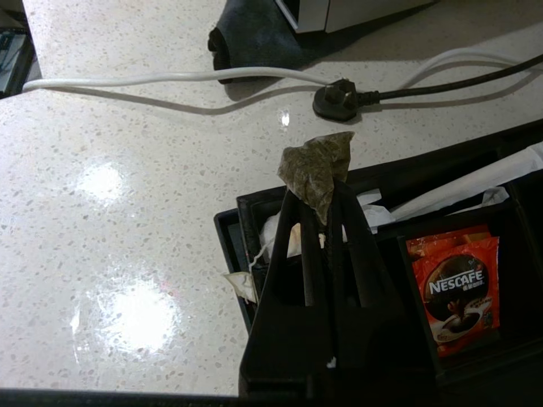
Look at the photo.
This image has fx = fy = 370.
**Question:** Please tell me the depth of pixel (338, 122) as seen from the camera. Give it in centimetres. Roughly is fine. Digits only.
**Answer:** 31

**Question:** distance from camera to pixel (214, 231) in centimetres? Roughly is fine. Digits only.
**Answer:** 27

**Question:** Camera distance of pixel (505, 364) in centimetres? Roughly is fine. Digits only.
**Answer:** 18

